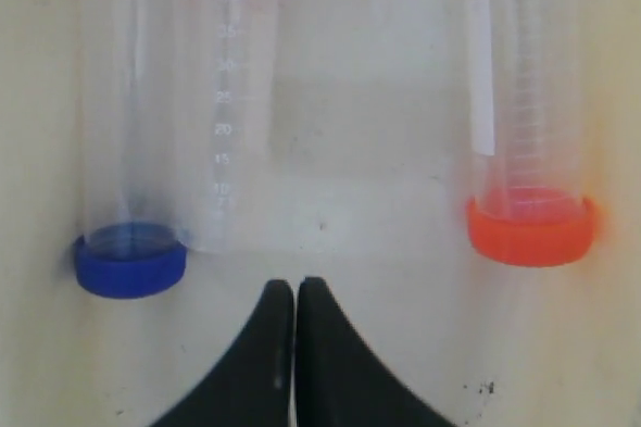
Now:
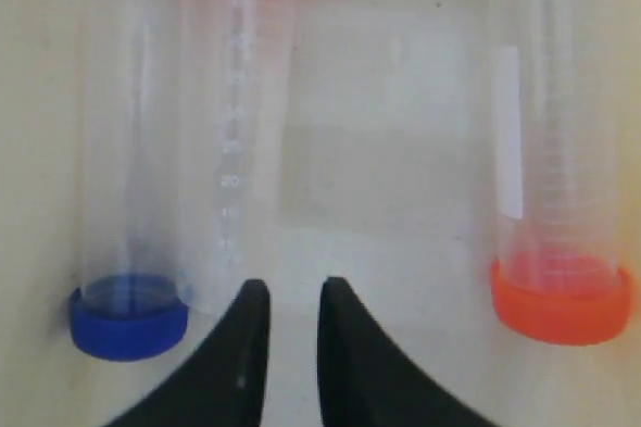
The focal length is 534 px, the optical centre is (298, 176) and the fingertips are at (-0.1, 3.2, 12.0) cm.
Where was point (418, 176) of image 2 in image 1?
[399, 122]
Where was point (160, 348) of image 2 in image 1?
[162, 286]
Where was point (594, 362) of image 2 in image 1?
[562, 283]
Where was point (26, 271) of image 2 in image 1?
[33, 217]
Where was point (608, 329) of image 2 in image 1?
[573, 251]
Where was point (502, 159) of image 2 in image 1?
[476, 102]
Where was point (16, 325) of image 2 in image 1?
[26, 266]
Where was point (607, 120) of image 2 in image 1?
[573, 61]
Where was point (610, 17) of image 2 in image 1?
out of view
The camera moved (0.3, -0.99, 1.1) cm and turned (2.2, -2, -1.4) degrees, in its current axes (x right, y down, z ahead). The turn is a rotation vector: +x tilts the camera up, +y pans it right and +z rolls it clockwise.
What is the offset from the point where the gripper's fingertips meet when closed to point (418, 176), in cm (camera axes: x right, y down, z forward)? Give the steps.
Same point in image 1: (399, 122)
Lens distortion: small
Corrected for the turn = (399, 122) rotated by (-2.2, 2, 1.4) degrees = (419, 145)
Disparity in y = 145 - 176 = -31 px
Pixels from centre = 145 - 176 = -31 px
Depth = (focal length × move down - pixels from centre × move ahead) / disparity = (534 × (-0.99) - (-31) × 1.1) / (-31) = (-528.66 - (-34.1)) / (-31) = -494.56 / (-31) = 16.0 cm
Right of the camera = (x - centre x) × depth / focal length = (418 - 298) × 16.0 / 534 = 3.6 cm
Down from the camera = (y - centre y) × depth / focal length = (176 - 176) × 16.0 / 534 = 0.0 cm
Offset = (right, down, depth) - fingertips = (3.6, 0.0, 16.0) - (-0.1, 3.2, 12.0) = (3.7, -3.2, 4.0) cm
Is that point where the fingertips would close? no
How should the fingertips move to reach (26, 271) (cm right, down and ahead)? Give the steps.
Same point in image 1: (33, 217)
Lens distortion: small
Corrected for the turn = (33, 217) rotated by (-2.2, 2, 1.4) degrees = (54, 231)
Disparity in y = 231 - 271 = -40 px
Pixels from centre = 231 - 176 = 55 px
Depth = (focal length × move down - pixels from centre × move ahead) / disparity = (534 × (-0.99) - 55 × 1.1) / (-40) = (-528.66 - 60.5) / (-40) = -589.16 / (-40) = 14.7 cm
Right of the camera = (x - centre x) × depth / focal length = (26 - 298) × 14.7 / 534 = -7.5 cm
Down from the camera = (y - centre y) × depth / focal length = (271 - 176) × 14.7 / 534 = 2.6 cm
Offset = (right, down, depth) - fingertips = (-7.5, 2.6, 14.7) - (-0.1, 3.2, 12.0) = (-7.4, -0.6, 2.7) cm
Is that point where the fingertips would close? no
